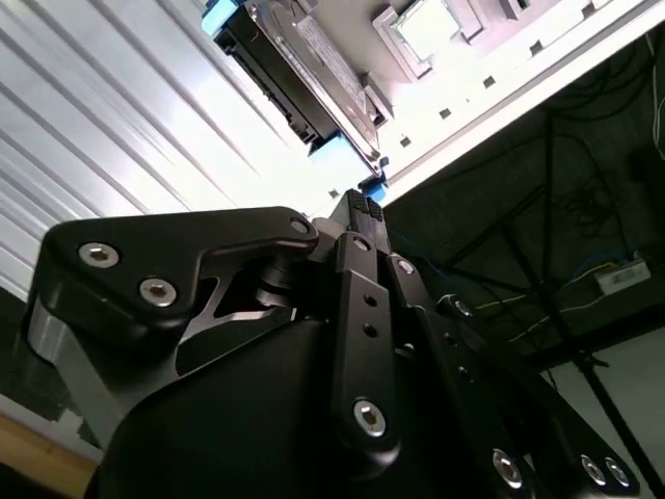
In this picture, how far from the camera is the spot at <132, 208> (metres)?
Depth: 0.407 m.

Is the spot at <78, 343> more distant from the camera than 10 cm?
no

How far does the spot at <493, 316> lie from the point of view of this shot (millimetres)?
1531 mm, roughly.

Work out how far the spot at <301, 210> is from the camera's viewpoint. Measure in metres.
The spot at <301, 210> sits about 0.400 m away.

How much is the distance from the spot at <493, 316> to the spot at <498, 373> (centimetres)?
Best guess: 155.1 cm.

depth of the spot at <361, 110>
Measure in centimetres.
Roughly 23.5 cm from the viewpoint.

